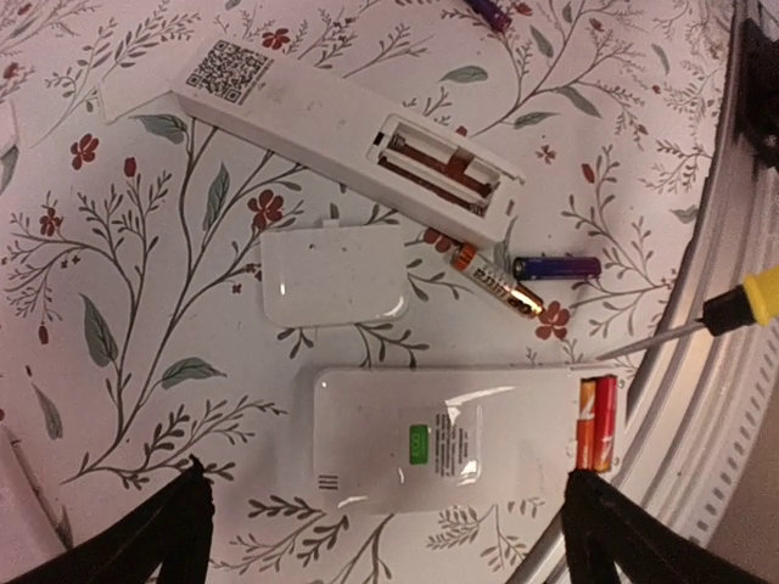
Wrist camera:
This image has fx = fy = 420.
In the direction the gripper is pointing, how far off is the purple battery at (528, 268)? Reply in plain English. -> Approximately 0.090 metres.
side-to-side offset of the purple battery at (528, 268) from fingertips
Reply in plain English. -> Just about 0.058 metres to the right.
Is the purple battery at (528, 268) higher or lower than the gripper's aim point in the wrist camera, and by what distance? Reply in plain English. -> A correction of 0.023 metres up.
